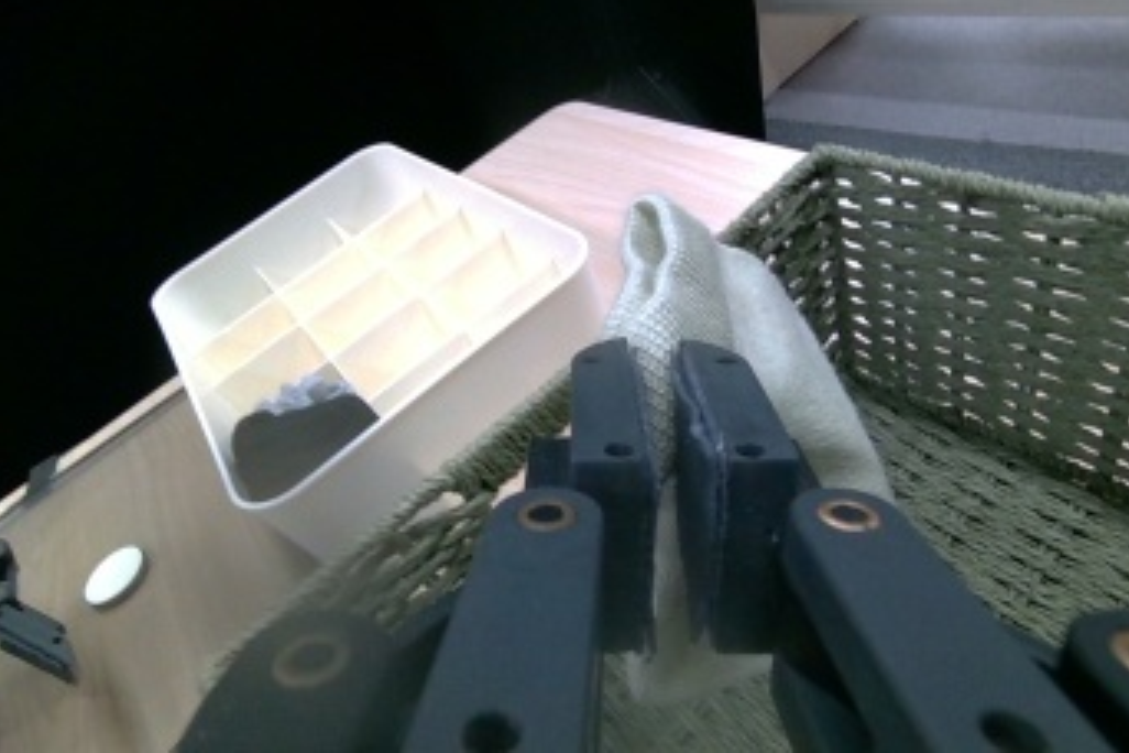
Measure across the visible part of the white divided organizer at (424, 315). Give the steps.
Physical span ≈ 19.9 cm
Opposite edges: (210, 443), (548, 218)
Span in the image = √((548 - 210)² + (443 - 218)²) = 406 px
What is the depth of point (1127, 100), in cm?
134.8
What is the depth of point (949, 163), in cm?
141.4
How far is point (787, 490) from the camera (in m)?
0.08
